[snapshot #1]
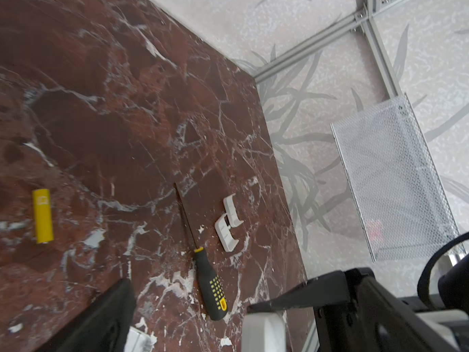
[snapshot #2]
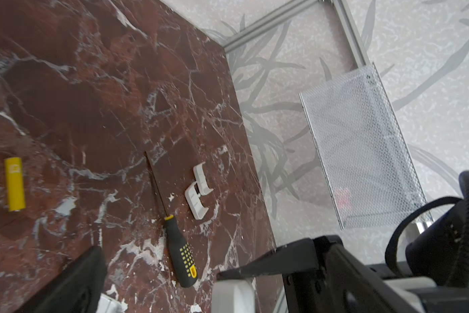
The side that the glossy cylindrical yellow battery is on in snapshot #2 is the left.
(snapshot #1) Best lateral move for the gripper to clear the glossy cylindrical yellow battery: right.
